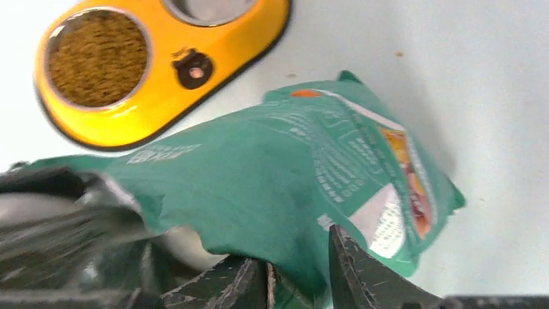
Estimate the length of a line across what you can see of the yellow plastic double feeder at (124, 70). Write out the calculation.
Real size ≈ 25.4 cm
Edges: (36, 70), (242, 70)
Size in pixels = 242 - 36 = 206 px
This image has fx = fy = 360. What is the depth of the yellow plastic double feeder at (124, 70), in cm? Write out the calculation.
Distance = focal length · real size / size in pixels = 360 · 25.4 / 206 = 44.4 cm
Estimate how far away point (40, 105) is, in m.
0.48
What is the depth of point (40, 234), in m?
0.11
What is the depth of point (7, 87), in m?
0.49
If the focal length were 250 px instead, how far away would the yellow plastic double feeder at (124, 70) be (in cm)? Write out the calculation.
Distance = focal length · real size / size in pixels = 250 · 25.4 / 206 = 30.8 cm
